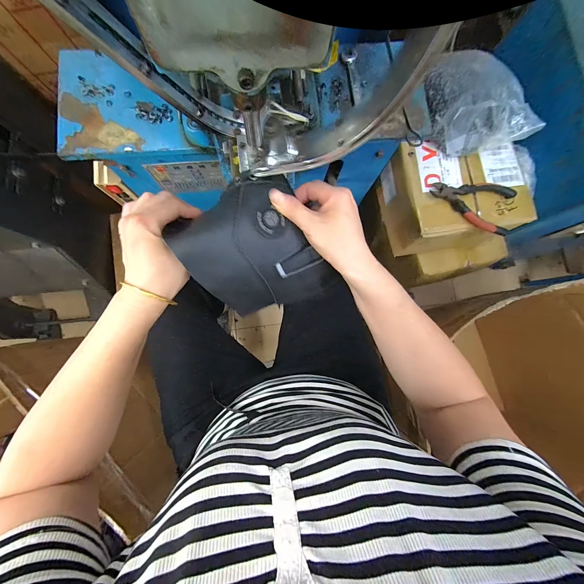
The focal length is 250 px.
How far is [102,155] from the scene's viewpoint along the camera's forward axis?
0.38 m

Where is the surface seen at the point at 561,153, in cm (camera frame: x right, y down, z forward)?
(54.5, -28.0, 50.4)

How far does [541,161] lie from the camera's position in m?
0.55

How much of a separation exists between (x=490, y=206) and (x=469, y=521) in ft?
1.66

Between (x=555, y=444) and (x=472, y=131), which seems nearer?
(x=472, y=131)

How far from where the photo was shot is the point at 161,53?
118mm

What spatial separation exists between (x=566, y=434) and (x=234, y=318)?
4.375 feet

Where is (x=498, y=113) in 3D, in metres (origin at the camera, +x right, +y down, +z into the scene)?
(0.339, -0.294, 0.409)

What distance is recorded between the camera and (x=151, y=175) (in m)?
0.44

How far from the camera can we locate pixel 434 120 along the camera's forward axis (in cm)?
44.3

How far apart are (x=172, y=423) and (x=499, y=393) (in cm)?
133.4

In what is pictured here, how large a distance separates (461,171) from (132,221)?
54.4cm

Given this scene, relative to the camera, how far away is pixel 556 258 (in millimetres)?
1021

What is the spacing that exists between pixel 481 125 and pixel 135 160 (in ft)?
1.88

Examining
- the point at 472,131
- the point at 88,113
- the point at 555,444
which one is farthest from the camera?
the point at 555,444

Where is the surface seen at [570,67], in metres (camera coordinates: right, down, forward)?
(0.534, -0.430, 0.477)

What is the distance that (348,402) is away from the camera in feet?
1.27

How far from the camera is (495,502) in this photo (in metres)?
0.17

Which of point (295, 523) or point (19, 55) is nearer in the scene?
point (295, 523)

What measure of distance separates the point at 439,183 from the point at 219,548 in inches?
21.81

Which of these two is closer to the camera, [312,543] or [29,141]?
[312,543]

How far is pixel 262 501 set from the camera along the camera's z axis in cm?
17.6

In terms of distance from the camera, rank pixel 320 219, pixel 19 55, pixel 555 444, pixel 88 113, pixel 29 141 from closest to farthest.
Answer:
pixel 320 219 < pixel 88 113 < pixel 19 55 < pixel 29 141 < pixel 555 444
